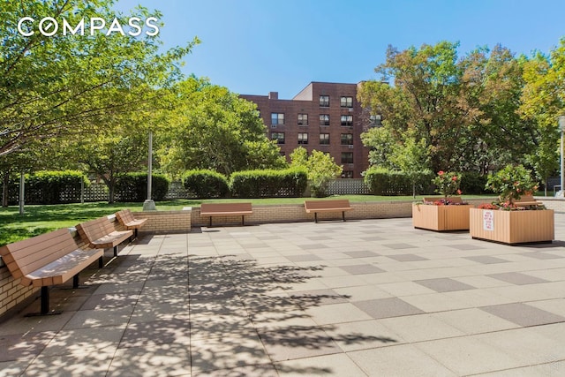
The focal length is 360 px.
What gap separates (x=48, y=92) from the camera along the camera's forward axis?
585 centimetres

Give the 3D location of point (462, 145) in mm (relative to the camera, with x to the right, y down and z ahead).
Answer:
(17938, -4319, 36156)

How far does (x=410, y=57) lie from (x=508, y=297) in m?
29.4

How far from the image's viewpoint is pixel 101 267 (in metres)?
6.95

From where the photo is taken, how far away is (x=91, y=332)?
380 centimetres

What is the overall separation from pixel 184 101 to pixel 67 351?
5.92m

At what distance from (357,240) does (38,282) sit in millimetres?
7790

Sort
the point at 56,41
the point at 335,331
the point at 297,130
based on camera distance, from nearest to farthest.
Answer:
the point at 335,331 → the point at 56,41 → the point at 297,130

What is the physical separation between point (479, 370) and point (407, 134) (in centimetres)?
3072

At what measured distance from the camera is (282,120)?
51375 millimetres

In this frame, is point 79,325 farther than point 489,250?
No

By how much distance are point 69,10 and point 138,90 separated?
5.44 ft

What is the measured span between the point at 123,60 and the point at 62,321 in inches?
184

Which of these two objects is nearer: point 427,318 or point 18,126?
point 427,318

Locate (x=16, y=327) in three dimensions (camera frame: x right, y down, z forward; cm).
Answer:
(-292, 153, 397)

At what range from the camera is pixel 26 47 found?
5.61 meters

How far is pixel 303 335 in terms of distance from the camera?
3.65 meters

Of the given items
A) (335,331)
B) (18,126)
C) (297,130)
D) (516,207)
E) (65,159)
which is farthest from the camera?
(297,130)

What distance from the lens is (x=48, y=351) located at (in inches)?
132

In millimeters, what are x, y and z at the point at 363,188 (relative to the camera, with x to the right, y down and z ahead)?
(5915, 0, 26516)

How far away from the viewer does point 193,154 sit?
31.3 m

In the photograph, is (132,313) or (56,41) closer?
(132,313)

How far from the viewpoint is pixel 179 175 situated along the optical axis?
30.8 metres
